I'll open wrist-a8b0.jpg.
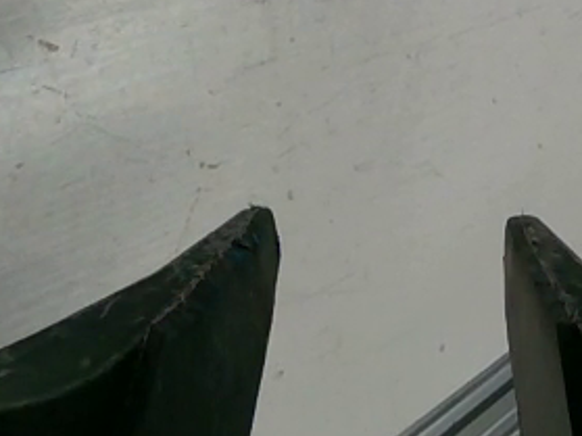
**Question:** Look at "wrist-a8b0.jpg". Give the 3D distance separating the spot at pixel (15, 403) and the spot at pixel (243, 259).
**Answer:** 64 mm

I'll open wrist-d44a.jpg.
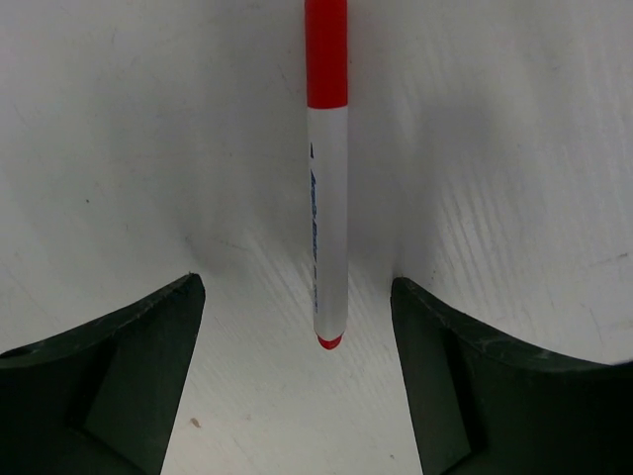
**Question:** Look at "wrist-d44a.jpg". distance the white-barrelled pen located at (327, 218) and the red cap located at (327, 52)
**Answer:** 52 mm

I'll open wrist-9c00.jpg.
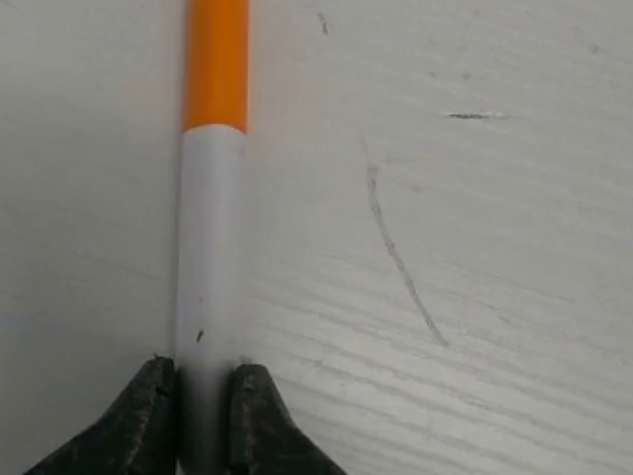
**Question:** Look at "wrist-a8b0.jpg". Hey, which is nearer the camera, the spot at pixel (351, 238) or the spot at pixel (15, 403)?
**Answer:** the spot at pixel (15, 403)

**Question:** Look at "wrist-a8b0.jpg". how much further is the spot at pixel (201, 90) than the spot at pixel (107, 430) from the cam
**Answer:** 143 mm

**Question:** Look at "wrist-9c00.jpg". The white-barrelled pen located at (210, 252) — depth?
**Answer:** 142 mm

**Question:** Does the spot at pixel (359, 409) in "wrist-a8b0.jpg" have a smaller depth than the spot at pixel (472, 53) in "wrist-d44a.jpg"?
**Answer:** no

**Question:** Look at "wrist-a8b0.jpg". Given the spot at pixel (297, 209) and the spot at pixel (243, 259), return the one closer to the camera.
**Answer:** the spot at pixel (243, 259)

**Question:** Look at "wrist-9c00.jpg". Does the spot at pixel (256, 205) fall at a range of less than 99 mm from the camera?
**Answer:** no

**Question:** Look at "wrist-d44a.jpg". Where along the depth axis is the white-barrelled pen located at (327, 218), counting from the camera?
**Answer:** 135 mm

